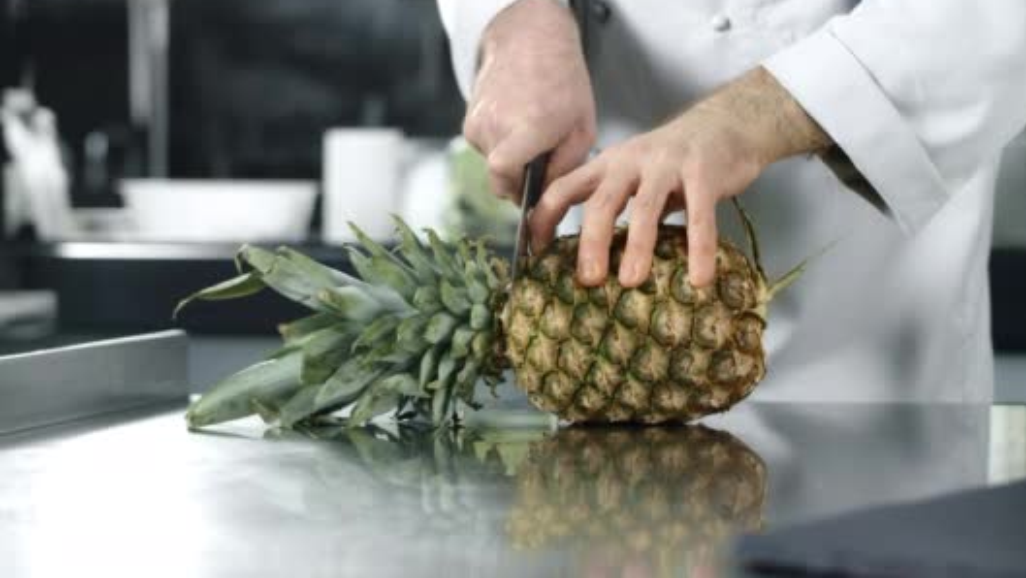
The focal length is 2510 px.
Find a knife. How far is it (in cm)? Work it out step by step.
Location: (526, 206)
Edges: (513, 280), (542, 154)
Size in pixels = √((542 − 513)² + (280 − 154)²) = 129 px
Real size ≈ 7.4 cm
Distance from the camera = focal length × real size ÷ size in pixels = 2510 × 7.4 ÷ 129 = 144.0 cm
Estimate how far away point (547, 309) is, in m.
1.33
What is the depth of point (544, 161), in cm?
145.1
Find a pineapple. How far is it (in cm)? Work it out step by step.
Location: (497, 330)
Edges: (177, 307), (765, 324)
Size in pixels = √((765 − 177)² + (324 − 307)²) = 588 px
Real size ≈ 31.6 cm
Distance from the camera = focal length × real size ÷ size in pixels = 2510 × 31.6 ÷ 588 = 134.9 cm
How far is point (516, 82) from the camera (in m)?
1.46
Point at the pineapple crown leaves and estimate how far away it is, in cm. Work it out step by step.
Location: (367, 330)
Edges: (196, 404), (499, 291)
Size in pixels = √((499 − 196)² + (404 − 291)²) = 323 px
Real size ≈ 17.5 cm
Distance from the camera = focal length × real size ÷ size in pixels = 2510 × 17.5 ÷ 323 = 136.0 cm
